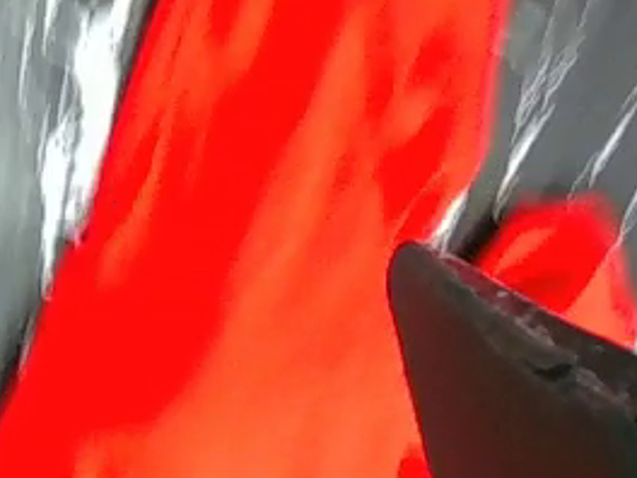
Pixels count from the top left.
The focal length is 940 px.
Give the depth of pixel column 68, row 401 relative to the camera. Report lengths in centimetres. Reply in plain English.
29.5 centimeters from the camera.

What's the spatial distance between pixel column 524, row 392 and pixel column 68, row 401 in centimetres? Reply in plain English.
Best guess: 21.9 centimeters.

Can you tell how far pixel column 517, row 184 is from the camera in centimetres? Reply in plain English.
Roughly 37.0 centimeters from the viewpoint.

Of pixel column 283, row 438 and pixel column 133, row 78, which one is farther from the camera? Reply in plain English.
Pixel column 283, row 438, it's more distant.

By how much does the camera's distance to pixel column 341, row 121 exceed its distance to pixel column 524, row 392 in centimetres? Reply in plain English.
Approximately 19.8 centimeters.

